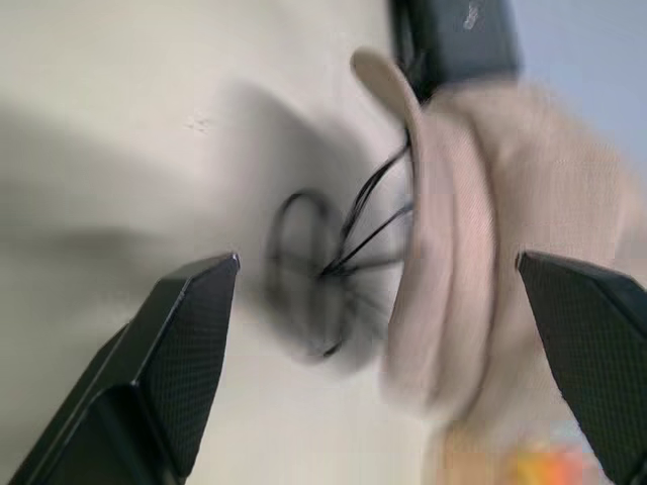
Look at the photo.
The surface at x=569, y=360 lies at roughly 8 cm from the camera.
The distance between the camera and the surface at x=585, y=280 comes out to 8 cm.
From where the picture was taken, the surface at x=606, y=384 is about 7 cm away.
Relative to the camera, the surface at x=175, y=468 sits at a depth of 7 cm.
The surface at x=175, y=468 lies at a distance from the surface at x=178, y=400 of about 1 cm.
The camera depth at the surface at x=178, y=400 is 7 cm.
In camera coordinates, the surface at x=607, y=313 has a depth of 7 cm.
